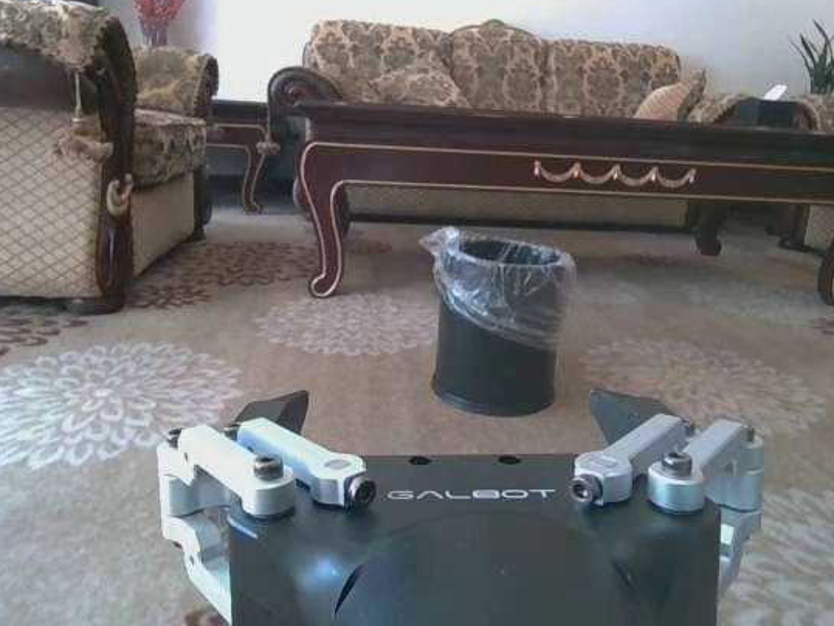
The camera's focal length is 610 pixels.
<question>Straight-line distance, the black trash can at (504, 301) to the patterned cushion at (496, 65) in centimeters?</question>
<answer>256.7 cm</answer>
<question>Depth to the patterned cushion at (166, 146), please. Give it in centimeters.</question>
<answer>158.3 cm</answer>
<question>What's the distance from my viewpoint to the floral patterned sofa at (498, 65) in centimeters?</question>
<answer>327.6 cm</answer>
